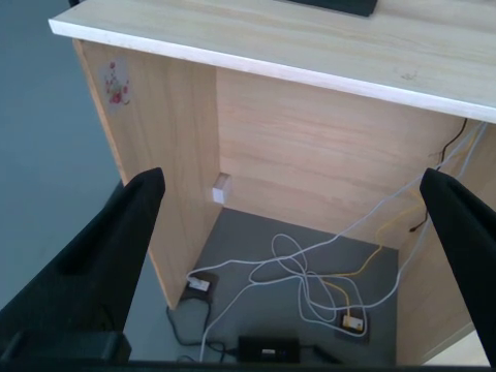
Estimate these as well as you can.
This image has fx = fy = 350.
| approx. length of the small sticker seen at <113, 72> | 7.2 centimeters |
